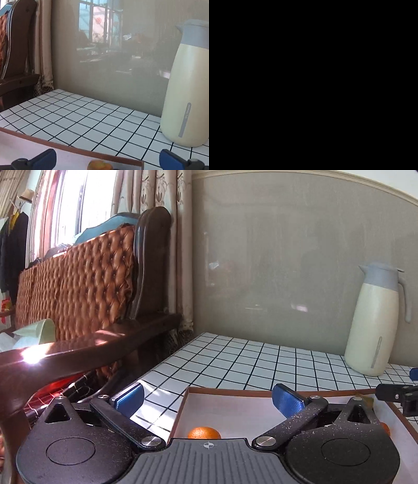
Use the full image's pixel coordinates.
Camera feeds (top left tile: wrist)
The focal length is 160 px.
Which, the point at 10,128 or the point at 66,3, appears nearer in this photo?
the point at 10,128

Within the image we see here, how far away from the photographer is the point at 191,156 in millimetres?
272

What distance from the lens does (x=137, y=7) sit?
435 millimetres

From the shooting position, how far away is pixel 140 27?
1.468 feet

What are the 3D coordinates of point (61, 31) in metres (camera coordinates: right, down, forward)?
(-0.170, -0.223, 0.609)

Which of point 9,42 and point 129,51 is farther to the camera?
point 9,42

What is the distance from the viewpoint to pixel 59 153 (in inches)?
9.20

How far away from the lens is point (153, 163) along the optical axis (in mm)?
259

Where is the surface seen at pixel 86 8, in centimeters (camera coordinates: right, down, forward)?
(-6.4, -28.0, 52.8)

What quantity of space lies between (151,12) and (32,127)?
44.7 cm

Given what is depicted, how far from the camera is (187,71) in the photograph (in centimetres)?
28.2

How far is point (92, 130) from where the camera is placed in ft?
1.19

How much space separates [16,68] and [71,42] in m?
0.24

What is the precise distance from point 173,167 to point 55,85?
2.146ft

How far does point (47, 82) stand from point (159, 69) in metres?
0.46

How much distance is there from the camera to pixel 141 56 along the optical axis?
46.4 cm

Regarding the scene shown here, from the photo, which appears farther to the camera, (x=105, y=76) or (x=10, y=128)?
(x=105, y=76)

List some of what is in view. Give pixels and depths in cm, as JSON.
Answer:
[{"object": "table", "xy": [90, 121], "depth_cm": 40.2}]
